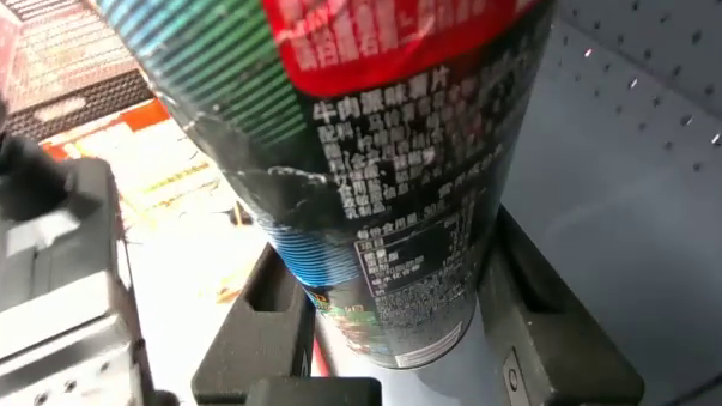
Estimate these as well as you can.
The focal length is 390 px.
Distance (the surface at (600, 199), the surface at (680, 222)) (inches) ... 2.2
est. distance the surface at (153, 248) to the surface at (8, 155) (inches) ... 36.6
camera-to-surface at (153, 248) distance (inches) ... 49.6
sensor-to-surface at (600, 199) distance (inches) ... 12.1
